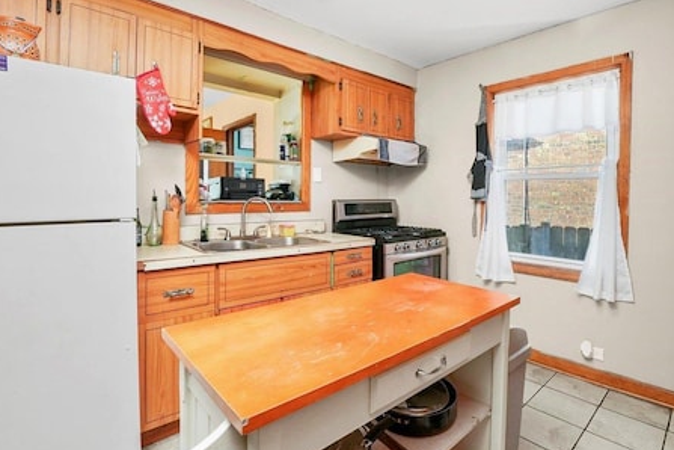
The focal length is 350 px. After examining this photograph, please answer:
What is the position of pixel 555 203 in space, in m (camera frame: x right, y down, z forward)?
(1.75, -0.19, 2.72)

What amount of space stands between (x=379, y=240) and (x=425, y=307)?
5.42 ft

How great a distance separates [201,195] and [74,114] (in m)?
1.23

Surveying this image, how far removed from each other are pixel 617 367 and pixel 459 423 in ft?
6.21

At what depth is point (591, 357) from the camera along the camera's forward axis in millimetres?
2526

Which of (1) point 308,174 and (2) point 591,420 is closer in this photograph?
(2) point 591,420

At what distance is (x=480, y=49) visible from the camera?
3.04 meters

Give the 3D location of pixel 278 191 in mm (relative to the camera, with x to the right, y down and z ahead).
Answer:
(-499, -312, 3055)

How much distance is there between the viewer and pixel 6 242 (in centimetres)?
133

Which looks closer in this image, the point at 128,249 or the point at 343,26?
the point at 128,249

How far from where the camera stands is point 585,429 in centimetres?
202

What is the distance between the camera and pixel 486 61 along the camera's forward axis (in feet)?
9.89

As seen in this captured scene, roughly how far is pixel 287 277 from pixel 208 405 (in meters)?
1.51

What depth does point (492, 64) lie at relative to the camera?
2.97 meters

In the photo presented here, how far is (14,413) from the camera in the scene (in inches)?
54.5

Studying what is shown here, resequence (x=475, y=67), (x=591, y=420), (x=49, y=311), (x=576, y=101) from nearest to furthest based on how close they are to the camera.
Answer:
(x=49, y=311) → (x=591, y=420) → (x=576, y=101) → (x=475, y=67)

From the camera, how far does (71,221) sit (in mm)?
1445

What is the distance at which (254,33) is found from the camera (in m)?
2.48

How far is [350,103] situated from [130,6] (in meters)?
1.71

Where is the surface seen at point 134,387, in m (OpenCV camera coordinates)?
(-0.88, 0.70, 1.65)

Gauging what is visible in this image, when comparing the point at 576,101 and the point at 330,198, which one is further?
the point at 330,198

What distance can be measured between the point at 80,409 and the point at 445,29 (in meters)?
3.26

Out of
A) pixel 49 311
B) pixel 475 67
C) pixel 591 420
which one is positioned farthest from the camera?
pixel 475 67
